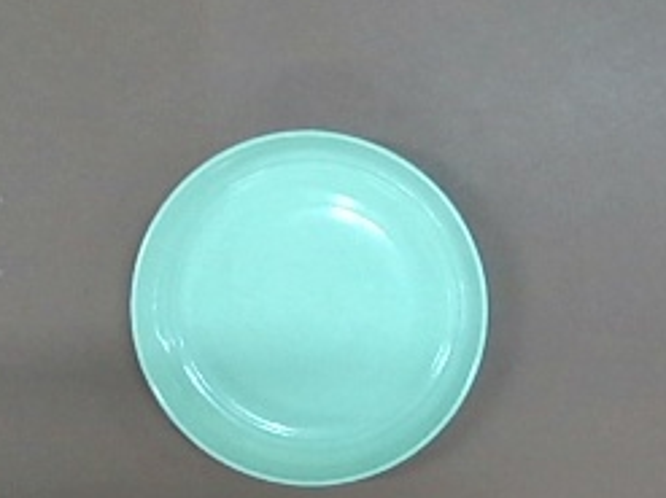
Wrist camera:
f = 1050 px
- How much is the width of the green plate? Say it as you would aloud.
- Twenty centimetres
